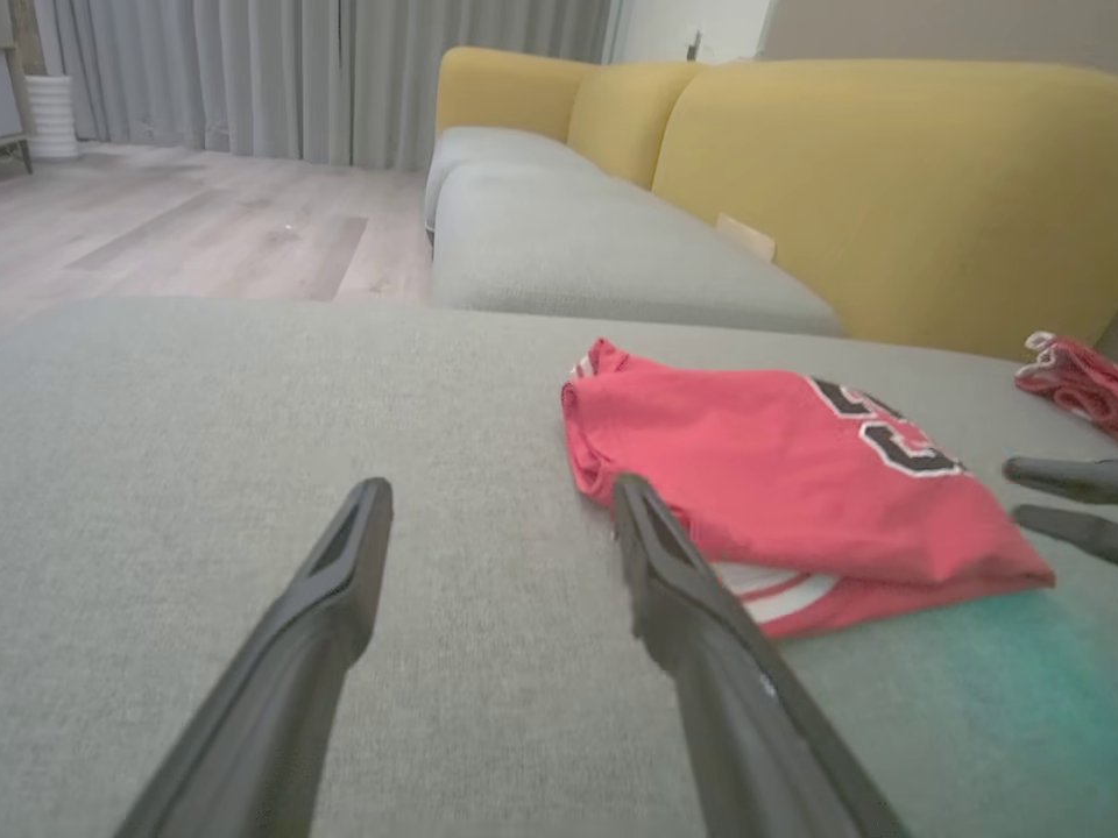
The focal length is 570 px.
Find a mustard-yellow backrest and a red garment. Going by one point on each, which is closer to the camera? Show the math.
Mustard-yellow backrest: pixel (961, 187), depth ≈ 67.5 cm
Red garment: pixel (848, 527), depth ≈ 25.1 cm
Comparison: 25.1 < 67.5
Answer: red garment
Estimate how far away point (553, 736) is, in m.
0.20
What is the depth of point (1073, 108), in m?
0.60
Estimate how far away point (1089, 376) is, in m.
0.44
